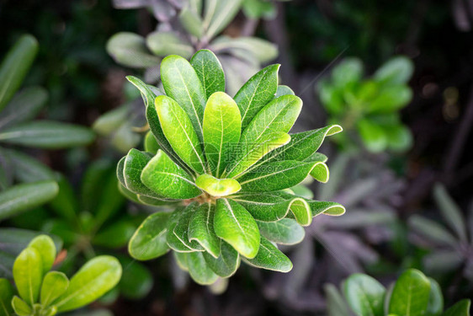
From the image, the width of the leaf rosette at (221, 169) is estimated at 0.14 m.
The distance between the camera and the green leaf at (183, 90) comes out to 0.31 m.
